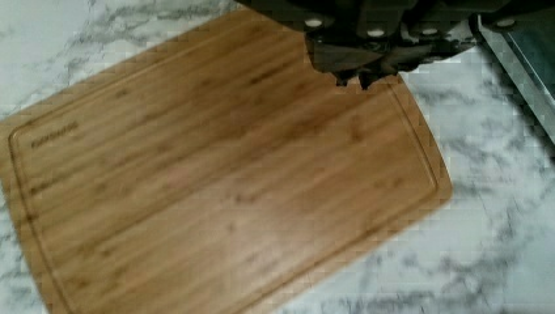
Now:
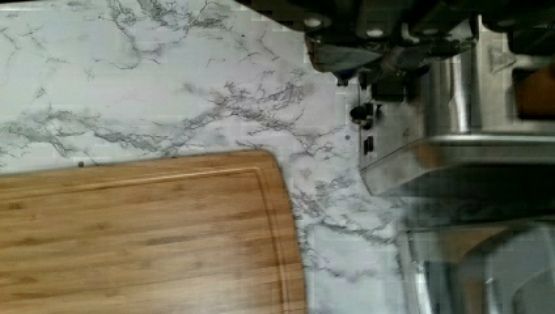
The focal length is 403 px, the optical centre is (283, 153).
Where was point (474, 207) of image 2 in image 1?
out of view
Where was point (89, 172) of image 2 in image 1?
[172, 44]
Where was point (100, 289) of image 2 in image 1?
[226, 135]
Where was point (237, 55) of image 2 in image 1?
out of view
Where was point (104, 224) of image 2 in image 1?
[205, 82]
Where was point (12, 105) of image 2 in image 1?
[72, 20]
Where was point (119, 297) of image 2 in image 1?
[246, 135]
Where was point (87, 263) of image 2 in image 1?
[205, 118]
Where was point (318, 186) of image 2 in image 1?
out of view
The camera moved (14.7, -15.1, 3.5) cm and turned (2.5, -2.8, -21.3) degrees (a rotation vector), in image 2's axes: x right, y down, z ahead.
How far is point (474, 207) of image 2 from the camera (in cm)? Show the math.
Same point in image 1: out of view, so can't triangulate
Depth ≈ 46.5 cm
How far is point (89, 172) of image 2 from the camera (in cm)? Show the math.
Same point in image 1: (172, 44)
Lens distortion: small
Without the rotation = (172, 44) rotated by (-2.5, 2.8, 21.3) degrees = (236, 35)
Disparity in x = 236 - 89 = 147 px
Pixels from centre = 236 - 283 = -47 px
Depth = (focal length × move right - pixels from centre × move ahead) / disparity = (403 × 14.7 - (-47) × 3.5) / 147 = (5924.1 - (-164.5)) / 147 = 6088.6 / 147 = 41.4 cm
